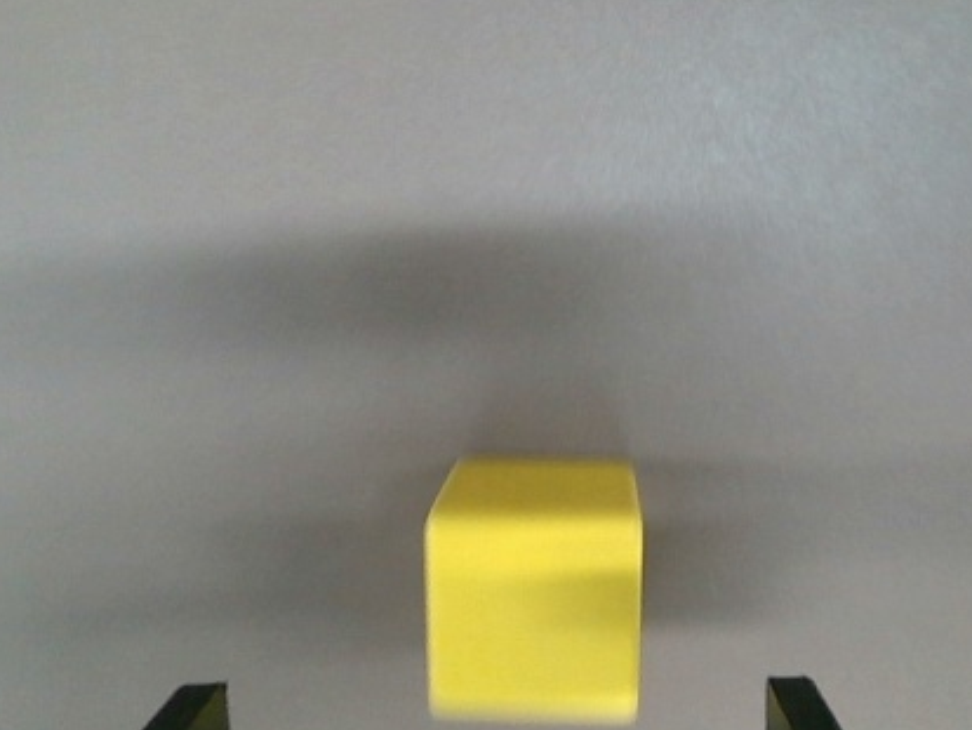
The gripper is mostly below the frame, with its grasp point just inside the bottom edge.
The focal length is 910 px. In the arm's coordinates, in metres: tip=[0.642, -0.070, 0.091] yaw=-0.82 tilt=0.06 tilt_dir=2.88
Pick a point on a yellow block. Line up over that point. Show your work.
Yellow block: at (535, 542)
Where the gripper would land: (517, 607)
Gap right in the image ≈ 0.004 m
Gap up in the image ≈ 0.015 m
Image right, in the arm's axes = (cos(yaw), sin(yaw)) = (cos(-0.82), sin(-0.82)) = (0.682, -0.731)
Image up, in the arm's axes = (-sin(yaw), cos(yaw)) = (0.731, 0.682)
Move = gap right * image right + gap up * image up = 0.004 * (0.682, -0.731) + 0.015 * (0.731, 0.682) = (0.014, 0.007) m
Goal = tip + move = (0.642, -0.070) + (0.014, 0.007) = (0.656, -0.063) m
Length of the move = sqrt(0.014^2 + 0.007^2) = 0.016 m
Lined up before the move (within 0.02 m)? 0.016 < 0.02, so yes
